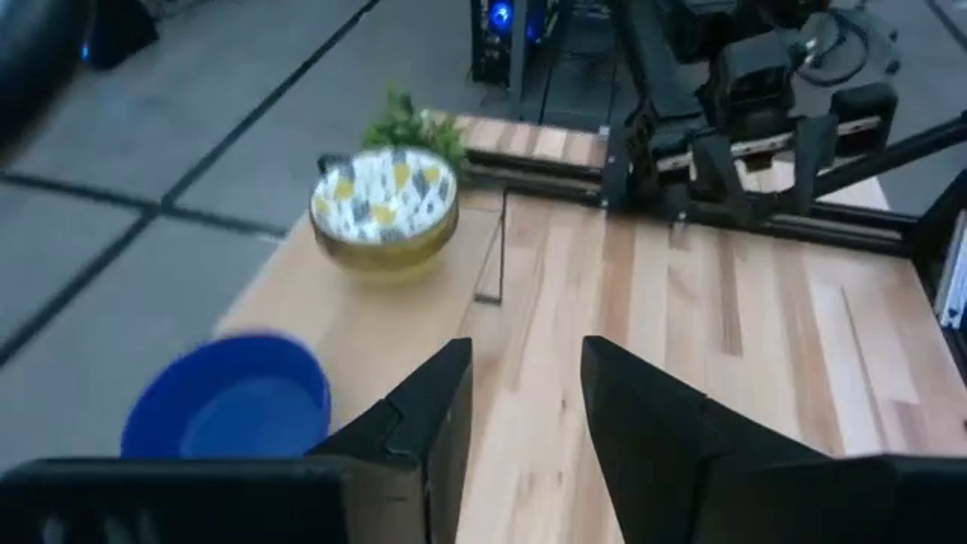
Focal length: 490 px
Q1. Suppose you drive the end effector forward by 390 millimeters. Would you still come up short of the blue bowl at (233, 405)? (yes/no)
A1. No

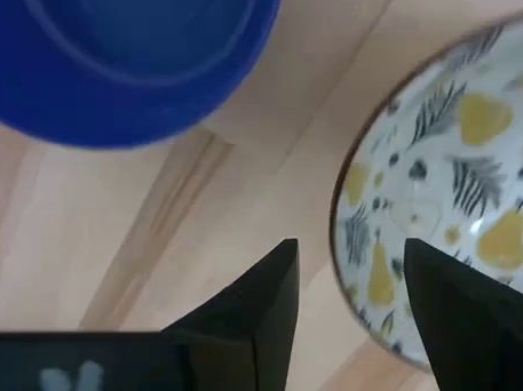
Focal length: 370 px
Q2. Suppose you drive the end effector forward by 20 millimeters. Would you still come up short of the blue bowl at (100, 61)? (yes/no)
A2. Yes

